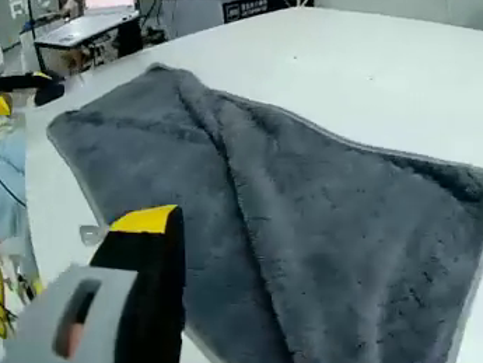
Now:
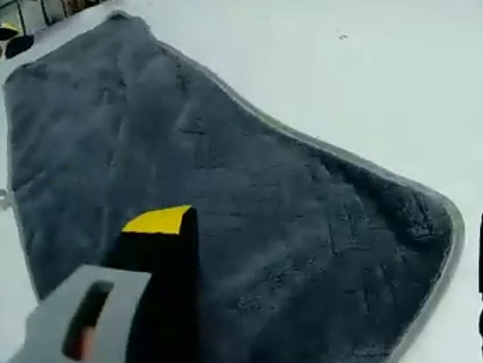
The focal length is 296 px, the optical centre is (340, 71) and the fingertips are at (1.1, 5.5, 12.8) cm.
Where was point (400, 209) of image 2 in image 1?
[456, 179]
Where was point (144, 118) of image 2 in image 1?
[237, 152]
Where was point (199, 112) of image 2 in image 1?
[288, 143]
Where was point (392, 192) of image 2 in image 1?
[449, 171]
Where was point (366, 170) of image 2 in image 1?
[427, 161]
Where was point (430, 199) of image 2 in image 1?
[476, 170]
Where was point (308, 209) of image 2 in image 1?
[389, 193]
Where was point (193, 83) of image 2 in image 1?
[272, 120]
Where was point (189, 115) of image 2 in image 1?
[280, 146]
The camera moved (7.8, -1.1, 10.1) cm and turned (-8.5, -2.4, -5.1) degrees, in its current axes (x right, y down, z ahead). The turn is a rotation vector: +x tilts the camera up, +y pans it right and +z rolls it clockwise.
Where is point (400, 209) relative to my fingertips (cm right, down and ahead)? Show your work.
Same point in image 1: (456, 179)
Lens distortion: too large to triangulate
Estimated depth ≈ 18.3 cm
Right of the camera ≈ 4.0 cm
Down from the camera ≈ 9.4 cm
From the fingertips = (right, down, depth) − fingertips = (4.0, 9.4, 18.3) − (1.1, 5.5, 12.8) = (2.9, 3.9, 5.5) cm
Between the fingers? no
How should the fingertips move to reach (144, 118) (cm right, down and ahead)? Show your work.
Same point in image 1: (237, 152)
Lens distortion: too large to triangulate
Estimated depth ≈ 24.0 cm
Right of the camera ≈ -19.1 cm
Down from the camera ≈ 4.6 cm
From the fingertips = (right, down, depth) − fingertips = (-19.1, 4.6, 24.0) − (1.1, 5.5, 12.8) = (-20.2, -0.9, 11.2) cm
Between the fingers? no
